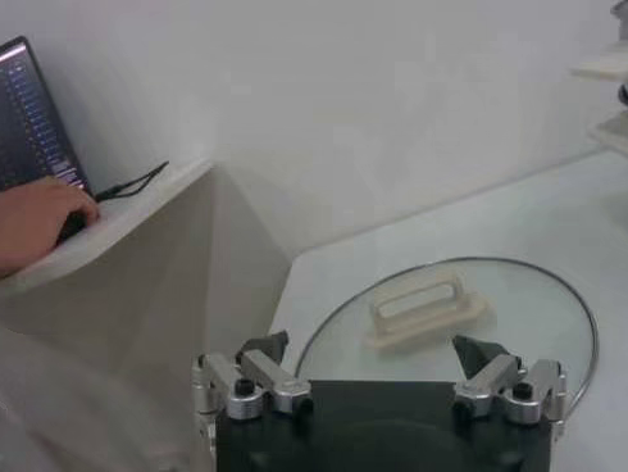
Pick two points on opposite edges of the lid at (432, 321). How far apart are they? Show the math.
Actual size ≈ 27.4 cm
Endpoints: (335, 311), (596, 339)
Size in the image = √((596 - 335)² + (339 - 311)²) = 262 px
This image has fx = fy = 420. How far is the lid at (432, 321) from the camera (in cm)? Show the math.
Distance from the camera = focal length · actual size / size in the image = 420 · 27.4 / 262 = 43.9 cm
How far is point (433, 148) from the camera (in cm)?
64.0
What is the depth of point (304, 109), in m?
0.623
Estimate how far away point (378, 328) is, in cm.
39.1
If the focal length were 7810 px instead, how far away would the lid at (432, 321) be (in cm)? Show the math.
Distance from the camera = focal length · actual size / size in the image = 7810 · 27.4 / 262 = 816.8 cm
